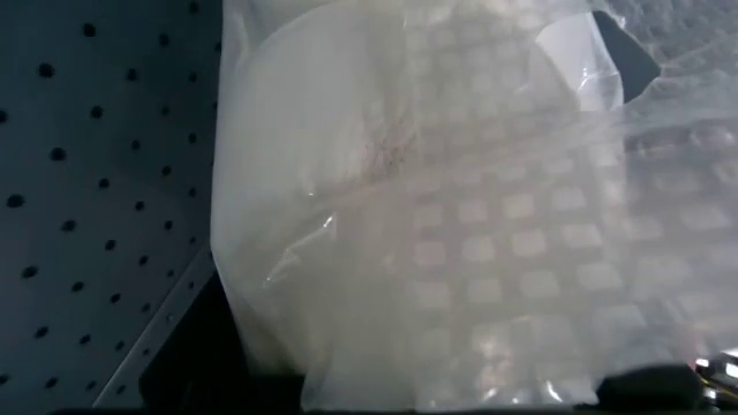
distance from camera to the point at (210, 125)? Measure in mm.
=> Around 261 millimeters.
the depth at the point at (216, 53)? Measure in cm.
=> Around 24.7 centimeters.
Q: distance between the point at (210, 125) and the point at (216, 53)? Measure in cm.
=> Around 4.7 centimeters.
